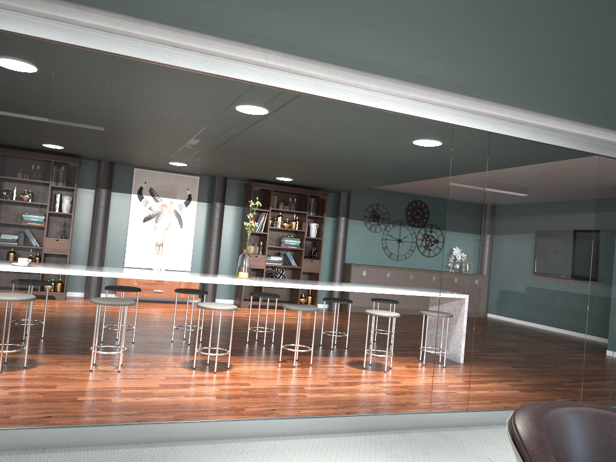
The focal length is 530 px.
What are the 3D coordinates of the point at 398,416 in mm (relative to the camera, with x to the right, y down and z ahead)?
(537, 1102, 3167)

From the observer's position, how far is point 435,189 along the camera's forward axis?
9115mm

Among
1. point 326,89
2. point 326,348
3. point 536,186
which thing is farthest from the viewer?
point 326,348

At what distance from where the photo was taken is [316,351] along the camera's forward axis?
17.7 feet

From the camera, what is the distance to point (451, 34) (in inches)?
93.4

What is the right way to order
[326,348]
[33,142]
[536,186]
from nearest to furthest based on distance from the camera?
[33,142]
[536,186]
[326,348]

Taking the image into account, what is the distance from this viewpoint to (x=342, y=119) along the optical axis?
4.08m

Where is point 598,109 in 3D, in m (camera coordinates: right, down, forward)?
(1.77, -0.74, 3.25)

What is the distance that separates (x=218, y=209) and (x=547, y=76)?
247 inches

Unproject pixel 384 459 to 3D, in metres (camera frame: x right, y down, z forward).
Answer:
(0.39, 1.16, 2.70)

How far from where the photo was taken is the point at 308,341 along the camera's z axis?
587 cm

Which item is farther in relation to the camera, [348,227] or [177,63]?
[348,227]

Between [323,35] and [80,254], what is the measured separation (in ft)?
5.07

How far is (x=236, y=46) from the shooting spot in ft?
8.89

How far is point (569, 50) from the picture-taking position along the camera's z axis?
2429mm

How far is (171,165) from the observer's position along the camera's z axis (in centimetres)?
772

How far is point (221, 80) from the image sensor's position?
133 inches

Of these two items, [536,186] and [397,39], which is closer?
[397,39]

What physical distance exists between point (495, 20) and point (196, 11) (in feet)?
4.22

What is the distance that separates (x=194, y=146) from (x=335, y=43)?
360 cm

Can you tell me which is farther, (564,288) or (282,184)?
(282,184)

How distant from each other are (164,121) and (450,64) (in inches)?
111

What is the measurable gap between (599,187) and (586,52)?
168 cm
